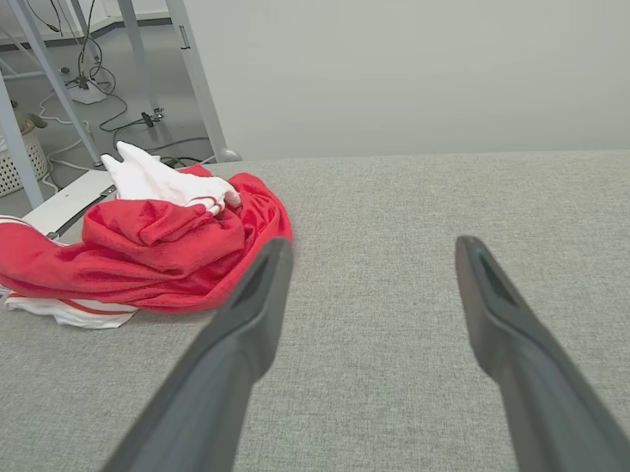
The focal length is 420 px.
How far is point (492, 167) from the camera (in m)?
0.423
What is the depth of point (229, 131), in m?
0.736
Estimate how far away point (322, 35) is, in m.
0.608
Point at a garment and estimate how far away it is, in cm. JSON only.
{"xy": [160, 259], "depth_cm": 25.9}
